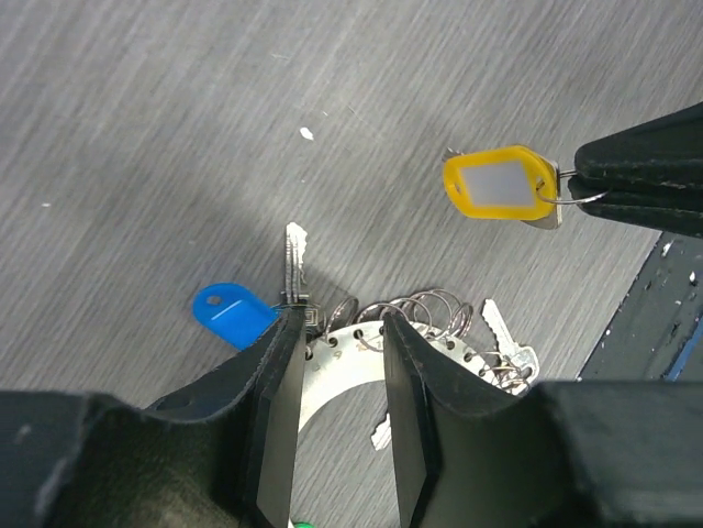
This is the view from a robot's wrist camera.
To guide a person at the camera from the yellow-tagged key at <497, 184> to the blue tag at <225, 307>, do I say go right or left?
left
Suppose the yellow-tagged key at <497, 184> slid a tiny bit right within the picture. Would its on-screen distance from the blue tag at <225, 307> grow?
yes
